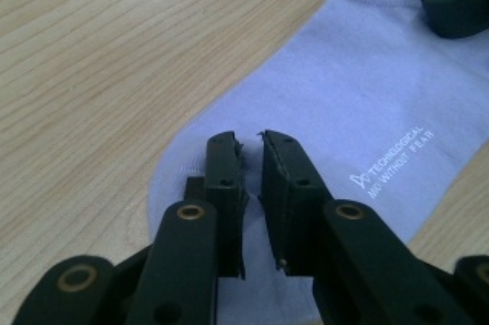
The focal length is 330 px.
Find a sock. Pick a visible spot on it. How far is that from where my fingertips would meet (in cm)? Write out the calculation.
Where the fingertips would meet: at (243, 163), depth ≈ 11.4 cm
Sock: at (391, 98), depth ≈ 12.2 cm
Forward = object depth − fingertip depth = 12.2 − 11.4 = 0.8 cm
Right of the fingertips ≈ 5.6 cm
Down from the fingertips ≈ -2.3 cm
Distance = √(forward² + right² + down²) = √(0.8² + 5.6² + (-2.3)²) = 6.1 cm
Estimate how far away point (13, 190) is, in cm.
12.0
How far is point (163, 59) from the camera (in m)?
0.146
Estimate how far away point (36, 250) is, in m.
0.112
